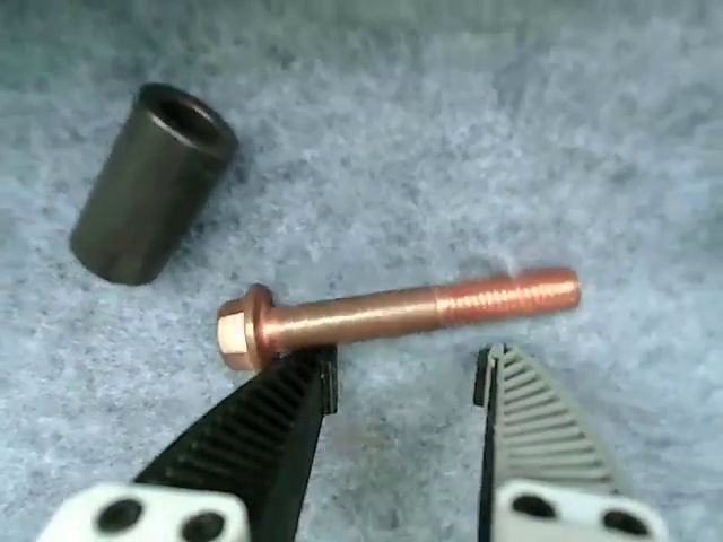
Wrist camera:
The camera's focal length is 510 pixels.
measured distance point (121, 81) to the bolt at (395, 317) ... 77mm.
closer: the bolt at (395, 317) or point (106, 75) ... Point (106, 75).
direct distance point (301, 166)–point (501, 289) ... 54mm.
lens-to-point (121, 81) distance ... 102mm.
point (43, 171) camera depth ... 113mm.
